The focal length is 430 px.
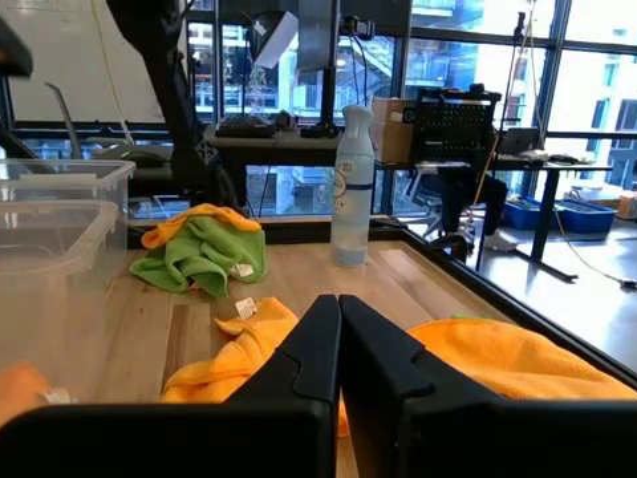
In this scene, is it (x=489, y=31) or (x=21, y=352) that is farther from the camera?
(x=489, y=31)

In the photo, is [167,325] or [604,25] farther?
[604,25]

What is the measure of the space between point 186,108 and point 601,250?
401.6 cm

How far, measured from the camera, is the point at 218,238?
59.9 centimetres

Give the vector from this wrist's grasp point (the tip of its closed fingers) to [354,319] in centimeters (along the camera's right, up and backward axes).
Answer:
(0.1, 0.2, 2.0)

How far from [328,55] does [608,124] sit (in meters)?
4.678

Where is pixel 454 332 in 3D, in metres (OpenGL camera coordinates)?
(0.128, -0.089, -0.412)

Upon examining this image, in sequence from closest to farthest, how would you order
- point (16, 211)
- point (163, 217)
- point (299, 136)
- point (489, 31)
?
point (16, 211)
point (163, 217)
point (299, 136)
point (489, 31)

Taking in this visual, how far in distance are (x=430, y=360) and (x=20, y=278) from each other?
9.76 inches

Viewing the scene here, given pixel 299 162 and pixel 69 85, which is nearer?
pixel 299 162

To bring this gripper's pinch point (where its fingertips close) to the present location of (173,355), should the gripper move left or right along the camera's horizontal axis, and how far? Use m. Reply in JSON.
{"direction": "left", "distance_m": 0.152}

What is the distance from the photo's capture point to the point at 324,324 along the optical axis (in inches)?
3.36

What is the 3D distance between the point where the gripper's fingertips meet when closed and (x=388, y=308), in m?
0.458

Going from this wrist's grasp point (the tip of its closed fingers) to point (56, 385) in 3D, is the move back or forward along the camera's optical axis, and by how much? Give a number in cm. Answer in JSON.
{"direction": "forward", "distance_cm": 20.2}

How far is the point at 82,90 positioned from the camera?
316.2cm

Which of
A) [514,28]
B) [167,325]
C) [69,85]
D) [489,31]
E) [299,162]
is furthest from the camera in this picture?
[489,31]

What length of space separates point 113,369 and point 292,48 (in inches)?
135.87

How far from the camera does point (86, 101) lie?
10.468ft

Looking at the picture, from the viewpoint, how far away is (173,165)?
2.223ft

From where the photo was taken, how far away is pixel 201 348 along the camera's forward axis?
1.443ft

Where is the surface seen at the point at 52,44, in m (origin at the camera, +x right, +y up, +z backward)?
(-1.925, 1.405, -3.024)

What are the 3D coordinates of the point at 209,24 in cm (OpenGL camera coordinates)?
(-84.7, 165.3, -328.9)

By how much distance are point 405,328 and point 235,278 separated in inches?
9.91

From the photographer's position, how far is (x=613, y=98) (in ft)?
15.188

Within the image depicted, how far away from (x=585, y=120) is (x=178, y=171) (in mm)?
5138

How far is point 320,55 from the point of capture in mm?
1299

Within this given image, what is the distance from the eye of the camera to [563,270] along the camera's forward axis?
3.194 meters
